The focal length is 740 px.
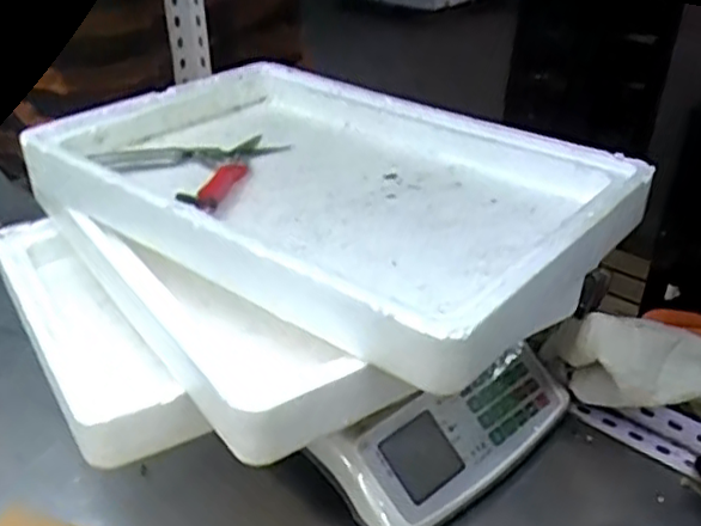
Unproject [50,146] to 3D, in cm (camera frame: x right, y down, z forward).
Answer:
(-24.7, -9.6, 61.1)

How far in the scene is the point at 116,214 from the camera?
1.840 ft

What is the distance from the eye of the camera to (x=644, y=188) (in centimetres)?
56.3

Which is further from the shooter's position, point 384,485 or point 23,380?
point 23,380

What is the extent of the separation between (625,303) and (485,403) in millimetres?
1490

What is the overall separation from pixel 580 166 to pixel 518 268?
0.191m

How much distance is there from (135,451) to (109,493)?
157 millimetres

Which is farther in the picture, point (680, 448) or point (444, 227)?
point (680, 448)

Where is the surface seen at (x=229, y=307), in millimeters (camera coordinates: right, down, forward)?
(-90, 33, 546)

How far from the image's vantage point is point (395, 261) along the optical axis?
51.1 centimetres

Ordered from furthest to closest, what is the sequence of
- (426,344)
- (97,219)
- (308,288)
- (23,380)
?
1. (23,380)
2. (97,219)
3. (308,288)
4. (426,344)

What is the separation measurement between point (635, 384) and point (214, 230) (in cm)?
35.8

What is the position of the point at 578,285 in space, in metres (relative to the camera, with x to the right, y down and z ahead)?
(0.164, 0.016, 0.533)

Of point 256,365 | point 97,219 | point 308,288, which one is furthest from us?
point 97,219

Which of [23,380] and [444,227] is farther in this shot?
[23,380]

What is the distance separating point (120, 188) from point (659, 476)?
49.5 cm

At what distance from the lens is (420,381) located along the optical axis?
41.7 cm

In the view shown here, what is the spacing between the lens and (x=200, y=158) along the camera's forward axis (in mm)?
665

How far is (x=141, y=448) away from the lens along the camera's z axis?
0.483 metres

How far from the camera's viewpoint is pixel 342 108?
0.758 m

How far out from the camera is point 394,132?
72.8 cm

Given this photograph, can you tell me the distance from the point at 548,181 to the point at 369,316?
273 millimetres

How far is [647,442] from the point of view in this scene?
0.652 m
